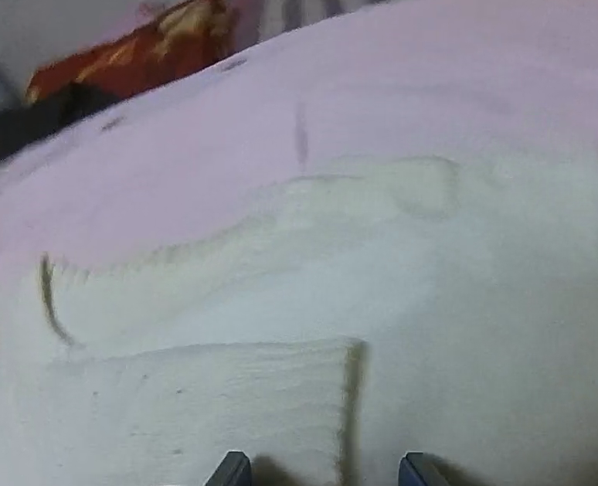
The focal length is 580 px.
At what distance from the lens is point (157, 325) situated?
9.28 inches

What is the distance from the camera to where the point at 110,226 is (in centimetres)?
31.2

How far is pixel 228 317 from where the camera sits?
0.733ft

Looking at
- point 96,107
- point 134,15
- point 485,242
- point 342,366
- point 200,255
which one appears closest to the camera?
point 342,366

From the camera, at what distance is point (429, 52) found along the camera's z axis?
0.328 m

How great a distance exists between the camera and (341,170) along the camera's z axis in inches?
10.56

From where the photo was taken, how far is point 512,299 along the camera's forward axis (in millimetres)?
181

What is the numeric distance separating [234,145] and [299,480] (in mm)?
218

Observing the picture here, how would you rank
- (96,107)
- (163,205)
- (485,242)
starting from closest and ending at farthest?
(485,242) < (163,205) < (96,107)

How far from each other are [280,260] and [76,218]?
6.52 inches

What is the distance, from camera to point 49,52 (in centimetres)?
173.9

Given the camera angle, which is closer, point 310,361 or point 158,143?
point 310,361

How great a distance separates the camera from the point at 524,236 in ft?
0.652

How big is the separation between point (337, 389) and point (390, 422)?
0.067 feet

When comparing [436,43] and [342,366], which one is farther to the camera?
[436,43]

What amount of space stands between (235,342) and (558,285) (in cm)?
11.8

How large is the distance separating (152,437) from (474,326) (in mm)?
118

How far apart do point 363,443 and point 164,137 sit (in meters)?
0.271

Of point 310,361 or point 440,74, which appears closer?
point 310,361

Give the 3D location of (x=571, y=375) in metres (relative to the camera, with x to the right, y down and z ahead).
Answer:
(0.081, 0.037, 0.153)

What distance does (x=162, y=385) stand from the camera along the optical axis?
8.24 inches

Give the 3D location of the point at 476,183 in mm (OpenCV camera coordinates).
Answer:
(72, -26, 229)

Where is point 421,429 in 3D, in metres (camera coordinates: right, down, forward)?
(0.036, 0.054, 0.159)
